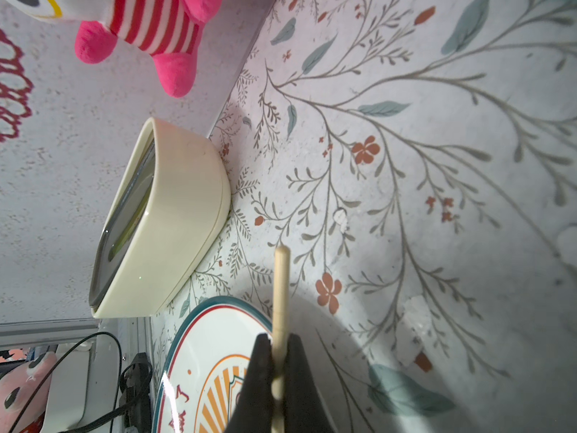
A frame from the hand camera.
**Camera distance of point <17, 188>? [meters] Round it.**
0.32 m

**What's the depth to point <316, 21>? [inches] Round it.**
7 in

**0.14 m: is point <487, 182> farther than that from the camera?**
nope

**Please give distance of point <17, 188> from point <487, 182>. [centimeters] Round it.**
50 cm

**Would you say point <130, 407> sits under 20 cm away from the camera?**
nope

